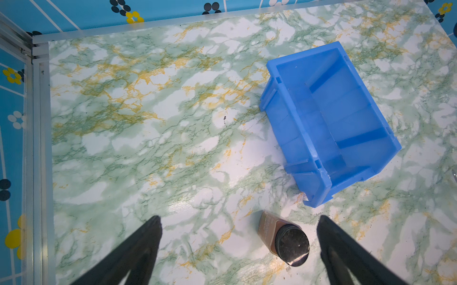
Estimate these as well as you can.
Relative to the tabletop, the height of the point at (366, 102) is 0.104 metres.
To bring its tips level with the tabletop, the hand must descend 0.222 metres.
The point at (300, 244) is 0.103 metres above the tabletop.
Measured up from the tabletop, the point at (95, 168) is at 0.000 metres.
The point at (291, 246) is 0.103 metres above the tabletop.
